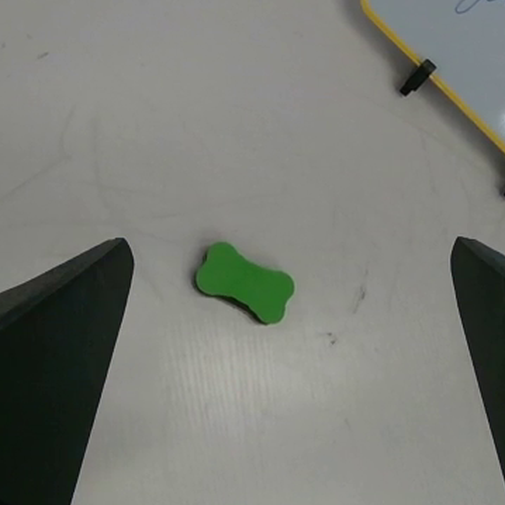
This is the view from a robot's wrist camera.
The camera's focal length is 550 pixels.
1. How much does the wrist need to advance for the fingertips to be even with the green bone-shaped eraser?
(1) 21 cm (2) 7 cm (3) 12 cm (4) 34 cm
3
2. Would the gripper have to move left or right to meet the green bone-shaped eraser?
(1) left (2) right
1
